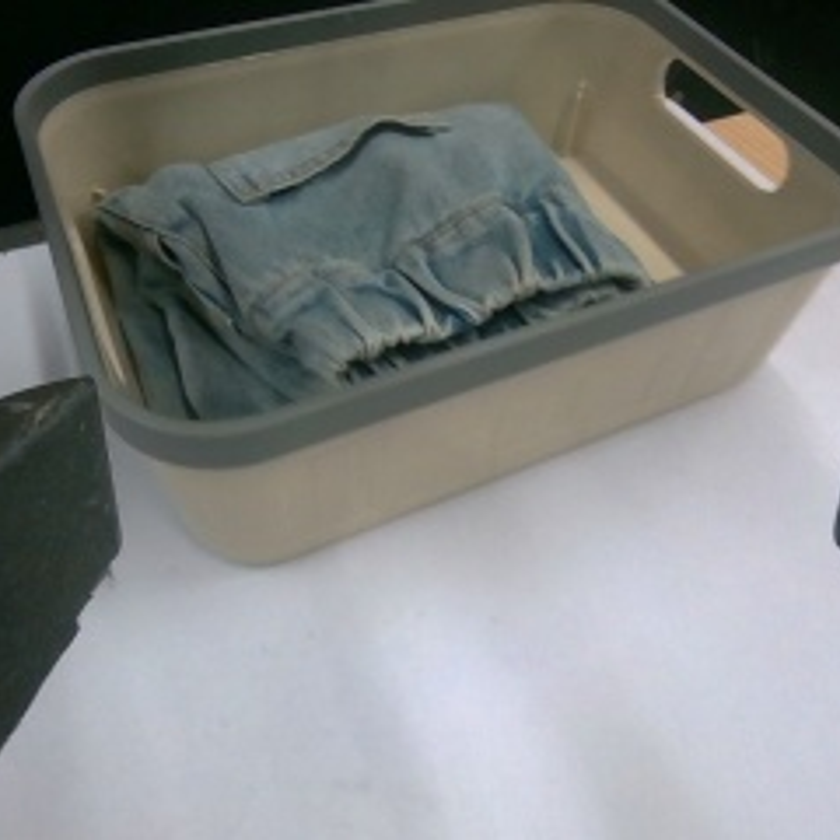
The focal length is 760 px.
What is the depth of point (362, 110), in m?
0.344
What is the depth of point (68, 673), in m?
0.235
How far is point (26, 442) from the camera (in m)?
0.074
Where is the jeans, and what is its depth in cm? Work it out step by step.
Location: (365, 246)
Opposite edges: (120, 322), (565, 174)
Apparent span = √((565 - 120)² + (322 - 174)²) = 469 px
Physical span ≈ 18.3 cm
Distance from the camera = focal length · physical span / apparent span = 760 · 18.3 / 469 = 29.7 cm
